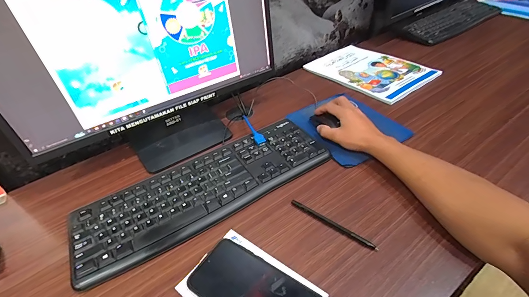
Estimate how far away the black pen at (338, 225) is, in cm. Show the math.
Edge pixels: (291, 201), (378, 250)
Physical size across the view: about 14.6 cm
Apparent size = sqrt((378 - 291)^2 + (250 - 201)^2) = 100 px
Focal length: about 280 px
Depth = focal length * physical size / apparent size = 280 * 14.6 / 100 = 40.9 cm
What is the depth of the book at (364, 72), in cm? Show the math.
Edge pixels: (303, 65), (442, 73)
Physical size across the view: about 38.6 cm
Apparent size = sqrt((442 - 303)^2 + (73 - 65)^2) = 139 px
Depth = focal length * physical size / apparent size = 280 * 38.6 / 139 = 77.8 cm
